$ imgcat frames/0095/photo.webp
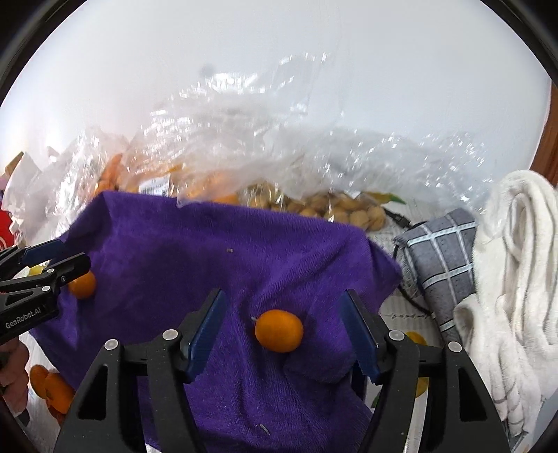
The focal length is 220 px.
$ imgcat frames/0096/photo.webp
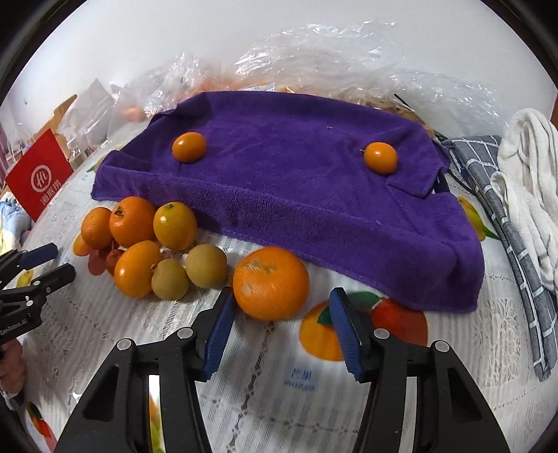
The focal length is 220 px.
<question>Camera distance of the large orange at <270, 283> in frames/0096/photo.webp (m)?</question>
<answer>About 0.099 m.</answer>
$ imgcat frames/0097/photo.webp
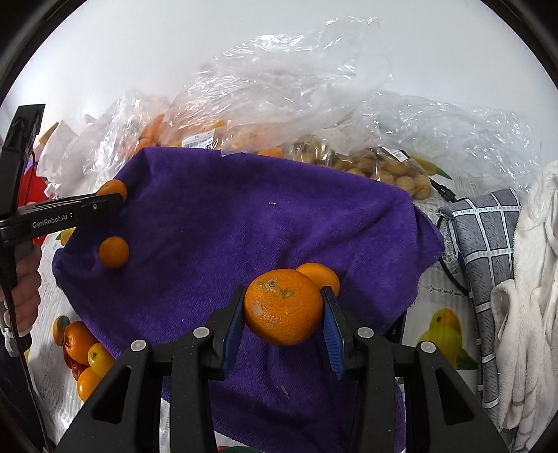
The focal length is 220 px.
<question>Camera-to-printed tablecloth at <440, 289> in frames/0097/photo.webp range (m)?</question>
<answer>About 0.147 m.</answer>
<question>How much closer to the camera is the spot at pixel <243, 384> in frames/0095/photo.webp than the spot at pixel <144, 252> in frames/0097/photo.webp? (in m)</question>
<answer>0.054 m.</answer>
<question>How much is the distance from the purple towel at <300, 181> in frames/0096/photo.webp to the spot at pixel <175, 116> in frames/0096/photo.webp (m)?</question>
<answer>About 0.201 m.</answer>
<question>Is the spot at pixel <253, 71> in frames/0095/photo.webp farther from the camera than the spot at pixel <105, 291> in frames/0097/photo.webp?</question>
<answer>Yes.</answer>
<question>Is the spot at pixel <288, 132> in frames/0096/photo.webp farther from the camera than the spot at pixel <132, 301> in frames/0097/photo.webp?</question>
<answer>Yes.</answer>
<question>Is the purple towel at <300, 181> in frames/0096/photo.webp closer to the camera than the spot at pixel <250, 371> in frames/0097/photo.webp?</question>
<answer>No.</answer>
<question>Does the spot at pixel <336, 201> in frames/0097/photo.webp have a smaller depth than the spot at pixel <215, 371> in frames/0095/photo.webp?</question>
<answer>No.</answer>
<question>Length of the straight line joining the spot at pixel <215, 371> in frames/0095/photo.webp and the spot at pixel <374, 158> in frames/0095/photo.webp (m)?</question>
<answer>About 0.203 m.</answer>
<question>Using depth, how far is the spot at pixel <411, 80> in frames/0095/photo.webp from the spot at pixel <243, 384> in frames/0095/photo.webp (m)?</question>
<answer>About 0.308 m.</answer>
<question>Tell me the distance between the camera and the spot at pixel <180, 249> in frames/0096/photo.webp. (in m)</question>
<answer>About 0.135 m.</answer>
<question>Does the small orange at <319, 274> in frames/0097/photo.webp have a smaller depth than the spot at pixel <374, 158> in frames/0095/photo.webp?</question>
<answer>Yes.</answer>
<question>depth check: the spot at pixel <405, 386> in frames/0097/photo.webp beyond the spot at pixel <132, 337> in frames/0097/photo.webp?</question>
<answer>No.</answer>
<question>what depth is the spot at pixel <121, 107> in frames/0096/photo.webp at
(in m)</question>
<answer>About 0.286 m.</answer>
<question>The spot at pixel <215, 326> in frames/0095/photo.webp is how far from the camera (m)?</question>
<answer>About 0.086 m.</answer>
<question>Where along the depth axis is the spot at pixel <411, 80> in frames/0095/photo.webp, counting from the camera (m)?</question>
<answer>About 0.146 m.</answer>
